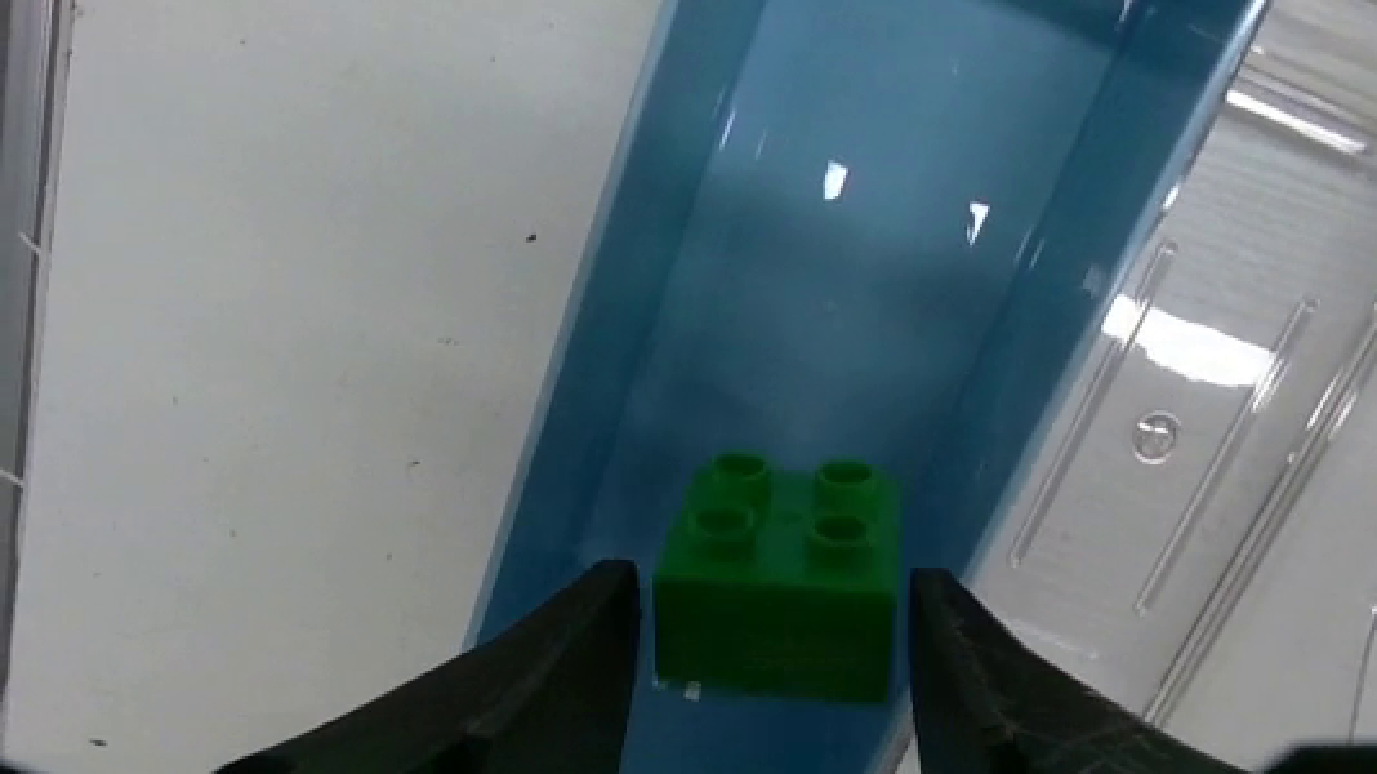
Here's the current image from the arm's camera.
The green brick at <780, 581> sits 5.0 in from the camera.
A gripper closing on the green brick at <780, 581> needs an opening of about 1.2 in.
